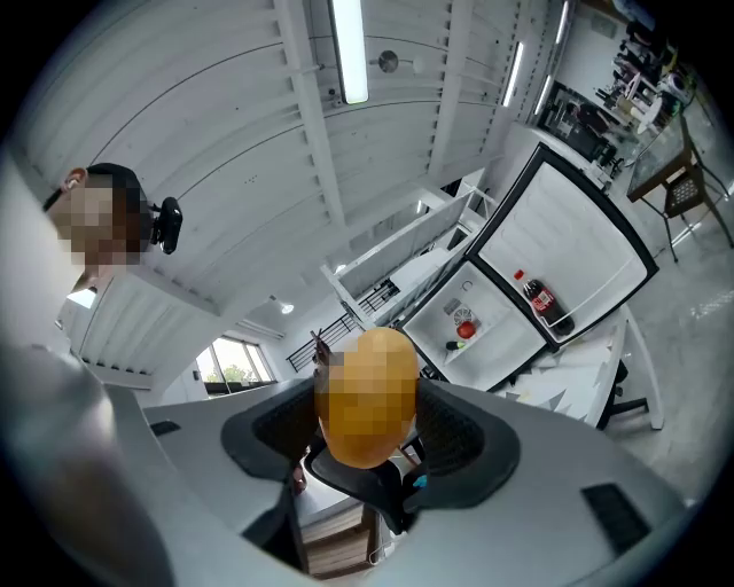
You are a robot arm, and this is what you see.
Question: Tell me the distance between the camera and the spot at column 275, row 421. Measure in centimeters. Round it. Spell it out.
Answer: six centimetres

Question: Judge whether the fruit seen at column 368, row 394 lies more than 20 centimetres away from the camera.
Answer: no

Question: Estimate the real-world distance between the fruit seen at column 368, row 394 and the spot at column 294, row 373. Measure in centimeters. Round it. Spell it out.
Answer: seven hundred forty-one centimetres

Question: Which sits closer to the camera, the spot at column 359, row 150 or the fridge seen at column 475, row 317, in this frame?
Answer: the fridge seen at column 475, row 317

Question: In three-dimensional space, how far apart are the spot at column 397, row 175 and the spot at column 359, row 150? Measure in centimeters. Round it. Spell it out.
Answer: eighty-four centimetres

